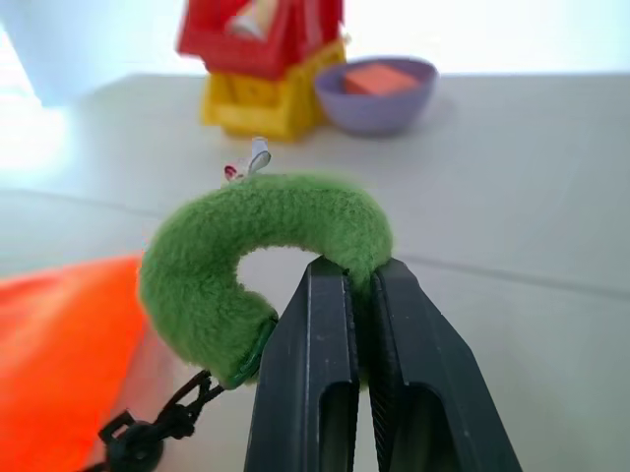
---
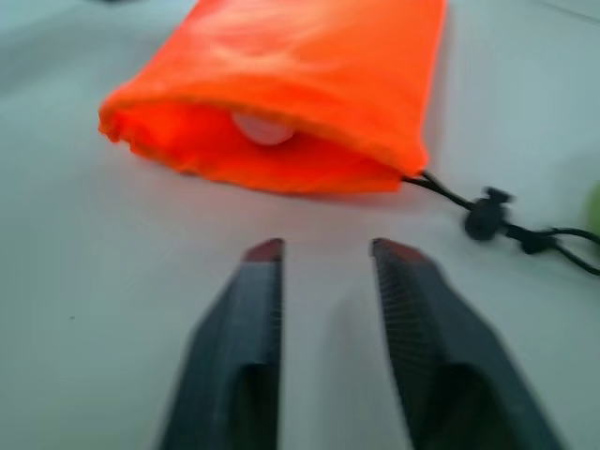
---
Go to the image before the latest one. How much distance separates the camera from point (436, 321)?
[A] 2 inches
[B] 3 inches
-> [B] 3 inches
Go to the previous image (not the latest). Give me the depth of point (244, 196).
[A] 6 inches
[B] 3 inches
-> [B] 3 inches
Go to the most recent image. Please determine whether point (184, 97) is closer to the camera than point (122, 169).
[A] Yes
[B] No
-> [A] Yes
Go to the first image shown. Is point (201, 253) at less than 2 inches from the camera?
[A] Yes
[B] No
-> [B] No
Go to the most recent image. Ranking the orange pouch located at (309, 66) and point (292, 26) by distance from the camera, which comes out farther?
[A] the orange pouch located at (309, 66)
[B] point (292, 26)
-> [B] point (292, 26)
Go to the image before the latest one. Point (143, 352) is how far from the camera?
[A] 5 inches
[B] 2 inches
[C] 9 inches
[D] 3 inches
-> [C] 9 inches
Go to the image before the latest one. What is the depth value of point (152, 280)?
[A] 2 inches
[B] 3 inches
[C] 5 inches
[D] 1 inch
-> [B] 3 inches
